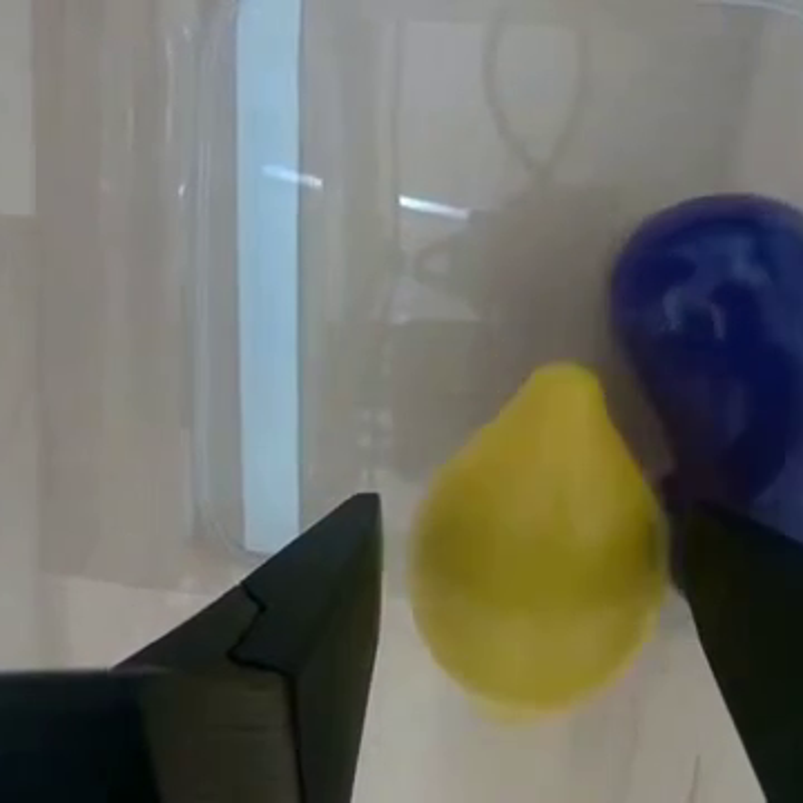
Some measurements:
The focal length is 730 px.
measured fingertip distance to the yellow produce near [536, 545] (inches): 0.1
